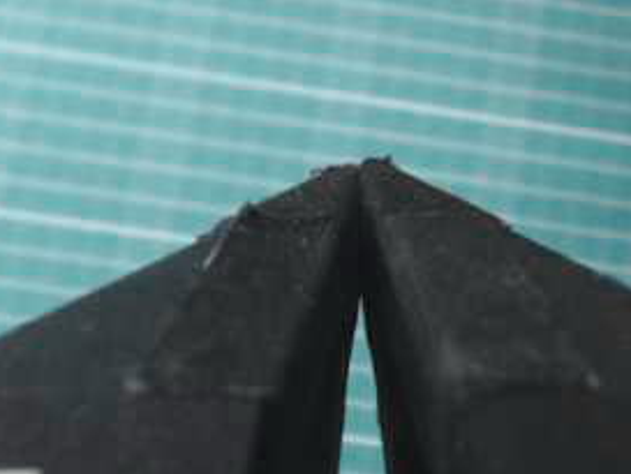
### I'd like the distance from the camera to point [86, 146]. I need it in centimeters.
It's roughly 43.8 centimeters from the lens.

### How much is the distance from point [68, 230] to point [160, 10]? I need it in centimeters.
approx 7.0 centimeters

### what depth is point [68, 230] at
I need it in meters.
I'd say 0.434 meters.

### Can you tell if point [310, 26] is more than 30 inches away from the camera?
no

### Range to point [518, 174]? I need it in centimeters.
Roughly 44.0 centimeters.

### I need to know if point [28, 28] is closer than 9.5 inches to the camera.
no

